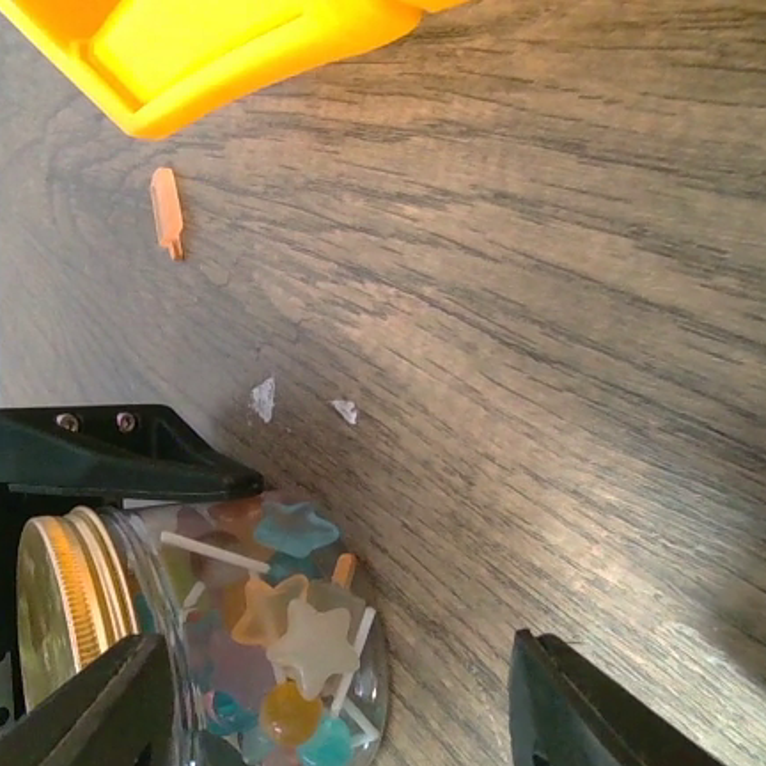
Prompt: Which image direction, right or left, takes a centred tool away from the white scrap at (263, 403)?
Options: left | right
Response: right

Prompt: Which way should the jar at (250, 584) be pushed to move it toward the middle of the photo, left or right?
Options: left | right
Response: right

